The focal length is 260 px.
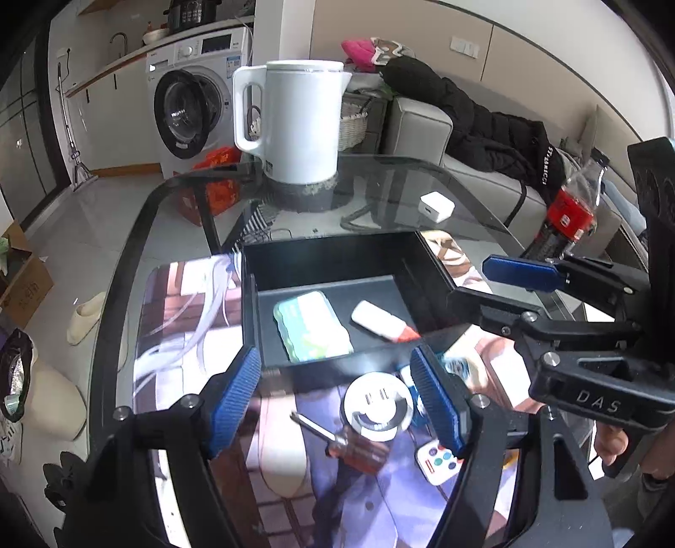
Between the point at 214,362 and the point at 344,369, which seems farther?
the point at 214,362

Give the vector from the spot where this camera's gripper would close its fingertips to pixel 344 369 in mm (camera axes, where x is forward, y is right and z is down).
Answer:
(57, 7, 33)

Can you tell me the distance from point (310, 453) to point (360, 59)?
54.70 inches

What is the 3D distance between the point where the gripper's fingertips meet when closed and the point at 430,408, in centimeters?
5.9

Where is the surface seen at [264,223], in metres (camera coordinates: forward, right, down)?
(0.365, -0.104, -0.083)

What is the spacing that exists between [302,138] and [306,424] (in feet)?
1.346

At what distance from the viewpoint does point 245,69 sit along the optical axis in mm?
299

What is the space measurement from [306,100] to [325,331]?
347 millimetres

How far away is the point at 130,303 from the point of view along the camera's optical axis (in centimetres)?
24.7

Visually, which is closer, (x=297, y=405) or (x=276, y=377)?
(x=276, y=377)

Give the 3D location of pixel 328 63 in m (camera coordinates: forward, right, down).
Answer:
(0.303, -0.012, -0.341)

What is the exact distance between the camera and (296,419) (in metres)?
0.195

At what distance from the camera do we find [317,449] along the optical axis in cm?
18.0

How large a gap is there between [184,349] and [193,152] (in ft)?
3.812

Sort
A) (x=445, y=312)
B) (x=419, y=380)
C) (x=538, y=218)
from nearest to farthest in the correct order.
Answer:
(x=419, y=380) → (x=445, y=312) → (x=538, y=218)

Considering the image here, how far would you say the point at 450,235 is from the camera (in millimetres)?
390

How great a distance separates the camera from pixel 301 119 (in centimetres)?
36.1

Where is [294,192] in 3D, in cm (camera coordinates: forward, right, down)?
(42.7, -7.1, -15.2)

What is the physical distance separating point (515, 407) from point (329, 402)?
20.4cm

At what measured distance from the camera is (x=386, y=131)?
109.4 centimetres

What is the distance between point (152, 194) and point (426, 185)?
1.876 ft

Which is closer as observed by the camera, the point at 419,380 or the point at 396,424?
the point at 419,380

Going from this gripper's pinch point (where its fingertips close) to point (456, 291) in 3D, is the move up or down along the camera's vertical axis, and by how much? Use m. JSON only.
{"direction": "up", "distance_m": 0.028}

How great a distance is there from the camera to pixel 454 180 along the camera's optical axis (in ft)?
1.798

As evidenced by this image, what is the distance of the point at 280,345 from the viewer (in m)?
0.236

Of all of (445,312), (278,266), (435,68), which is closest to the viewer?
(445,312)

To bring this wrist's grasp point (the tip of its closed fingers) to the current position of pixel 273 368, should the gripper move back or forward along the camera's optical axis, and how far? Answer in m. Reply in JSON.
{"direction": "forward", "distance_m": 0.025}
